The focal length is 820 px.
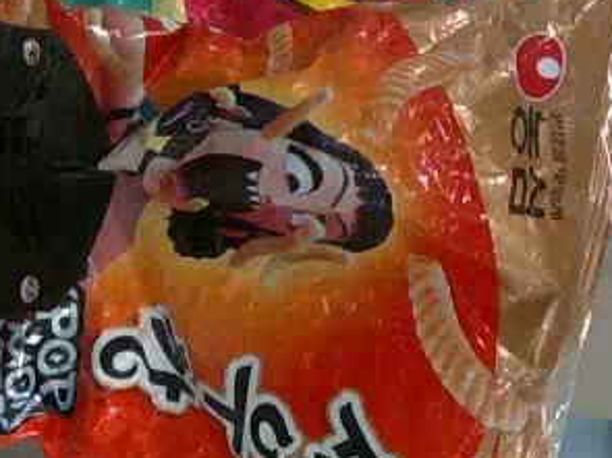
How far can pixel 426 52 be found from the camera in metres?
0.17

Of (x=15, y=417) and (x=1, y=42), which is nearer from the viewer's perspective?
(x=1, y=42)

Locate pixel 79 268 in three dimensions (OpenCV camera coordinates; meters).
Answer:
(-0.046, 0.008, 0.173)

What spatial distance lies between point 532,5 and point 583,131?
31mm

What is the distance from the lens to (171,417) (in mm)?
201

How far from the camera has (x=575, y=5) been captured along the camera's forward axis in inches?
6.98

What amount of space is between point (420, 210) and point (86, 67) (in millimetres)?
86

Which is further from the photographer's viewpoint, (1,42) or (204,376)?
(204,376)

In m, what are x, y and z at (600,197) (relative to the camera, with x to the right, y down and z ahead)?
(0.066, -0.007, 0.178)

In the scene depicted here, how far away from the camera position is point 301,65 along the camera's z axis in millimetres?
174

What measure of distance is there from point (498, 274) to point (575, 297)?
0.02 m

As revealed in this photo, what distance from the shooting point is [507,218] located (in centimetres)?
17.3

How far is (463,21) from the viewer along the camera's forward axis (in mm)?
175

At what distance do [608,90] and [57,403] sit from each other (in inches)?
5.86

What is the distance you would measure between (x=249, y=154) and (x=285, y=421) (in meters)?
0.06

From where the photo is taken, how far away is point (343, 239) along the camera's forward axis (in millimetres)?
180

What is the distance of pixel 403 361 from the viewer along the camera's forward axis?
18.1 cm

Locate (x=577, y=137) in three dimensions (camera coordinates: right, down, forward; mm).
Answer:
(60, -20, 176)

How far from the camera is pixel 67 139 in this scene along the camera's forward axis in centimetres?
16.7
